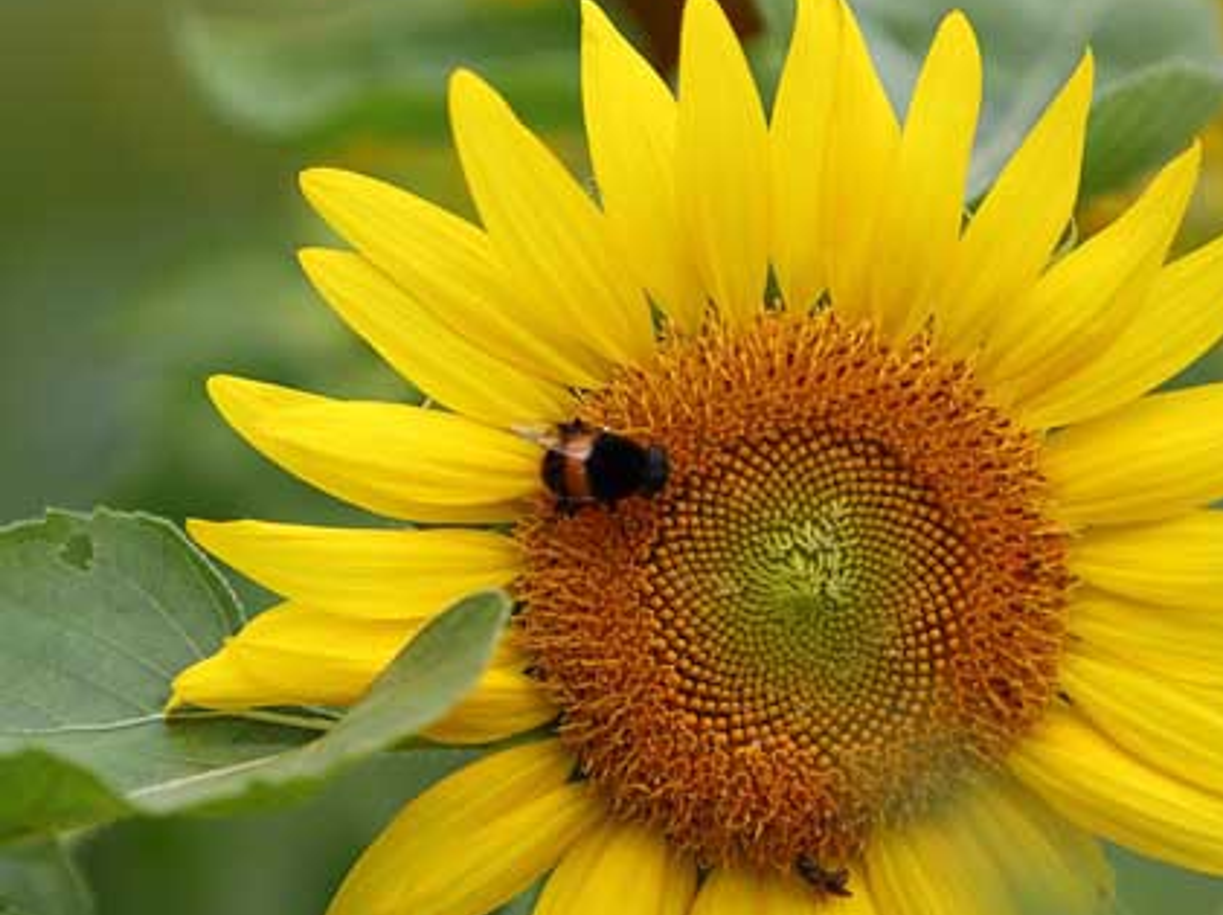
depth to the yellow petal seen at column 350, row 672	55.0 cm
the bumblebee seen at column 596, row 466 to the flower disc seen at column 797, row 591 straight line	3.8 cm
depth of the flower disc seen at column 797, row 591	58.7 cm
the bumblebee seen at column 596, row 466 camera distance	56.4 cm
